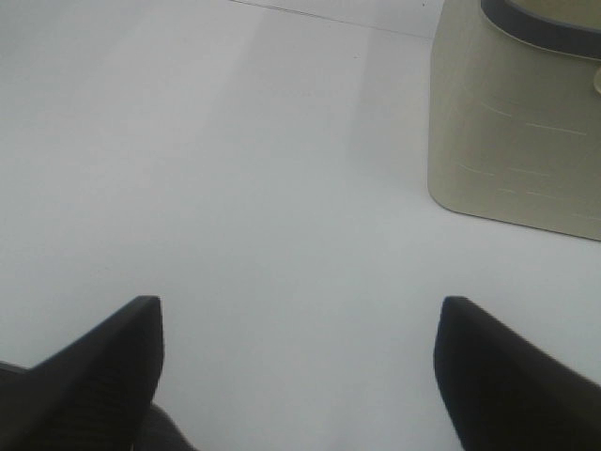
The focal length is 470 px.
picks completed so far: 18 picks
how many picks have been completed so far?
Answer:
18 picks
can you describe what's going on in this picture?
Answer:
a plain pale grey-white surface fills most of the view, with a beige container with a dark rim partly visible at the top right. two dark gripper fingers poke in from the bottom corners. nothing is being held between them.
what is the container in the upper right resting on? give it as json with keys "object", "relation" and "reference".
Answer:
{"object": "beige container", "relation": "on", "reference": "pale tabletop"}
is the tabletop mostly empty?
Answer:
yes, mostly empty
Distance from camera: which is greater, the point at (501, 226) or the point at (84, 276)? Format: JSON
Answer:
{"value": "point at (501, 226)"}
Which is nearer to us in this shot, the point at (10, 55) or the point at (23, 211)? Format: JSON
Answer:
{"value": "point at (23, 211)"}
